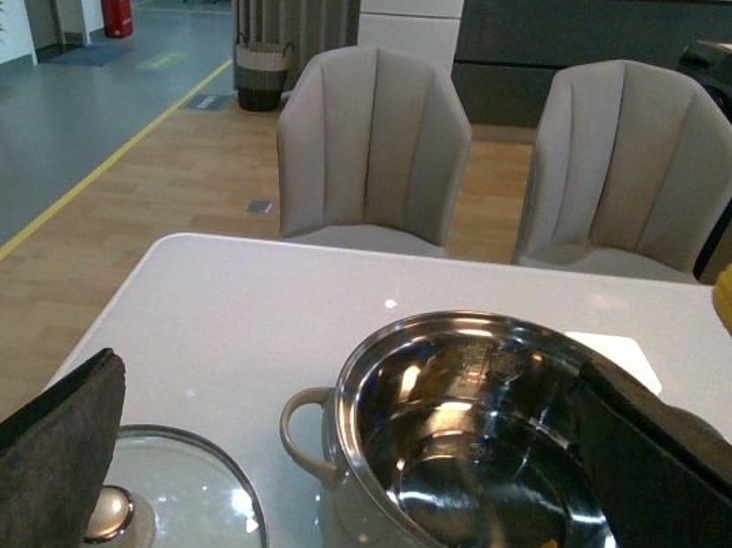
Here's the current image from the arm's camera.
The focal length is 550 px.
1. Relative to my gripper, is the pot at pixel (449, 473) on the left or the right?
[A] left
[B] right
[B]
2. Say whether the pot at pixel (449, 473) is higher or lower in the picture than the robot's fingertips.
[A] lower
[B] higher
[A]
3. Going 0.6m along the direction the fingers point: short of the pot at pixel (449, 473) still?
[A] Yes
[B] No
[B]
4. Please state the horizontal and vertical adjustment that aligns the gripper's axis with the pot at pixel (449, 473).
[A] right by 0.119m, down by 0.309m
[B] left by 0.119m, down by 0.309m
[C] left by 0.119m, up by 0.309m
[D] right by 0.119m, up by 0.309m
[A]
